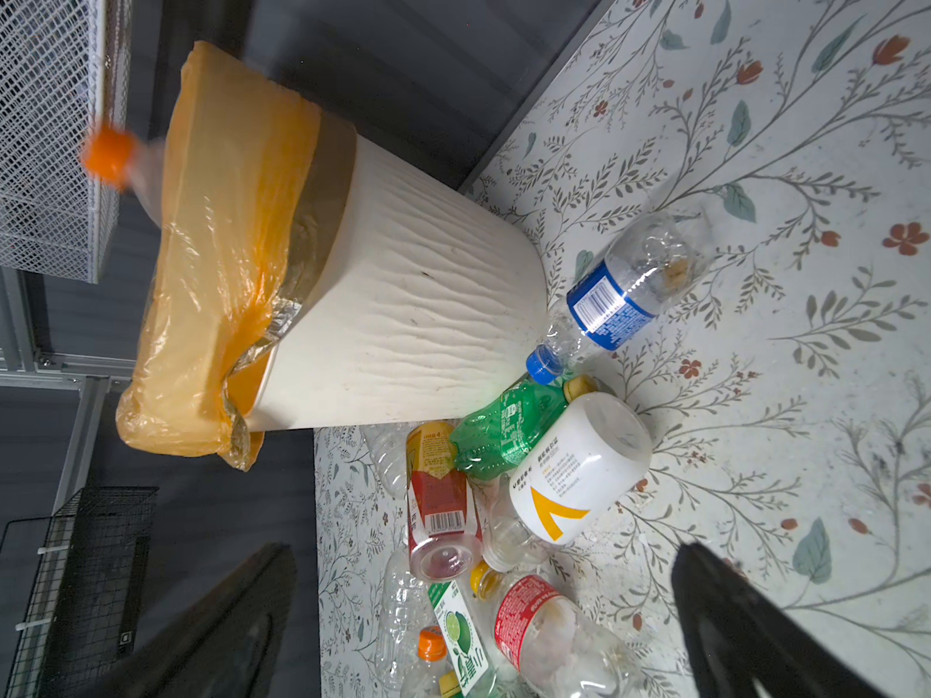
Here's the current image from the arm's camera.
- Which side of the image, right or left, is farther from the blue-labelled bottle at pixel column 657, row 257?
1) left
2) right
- 1)
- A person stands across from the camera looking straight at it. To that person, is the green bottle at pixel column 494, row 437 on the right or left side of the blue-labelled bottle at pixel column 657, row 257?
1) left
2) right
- 2)
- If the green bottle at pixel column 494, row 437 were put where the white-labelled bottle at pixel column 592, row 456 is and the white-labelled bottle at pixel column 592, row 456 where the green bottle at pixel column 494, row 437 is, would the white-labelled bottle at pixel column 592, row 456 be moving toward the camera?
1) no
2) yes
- 1)
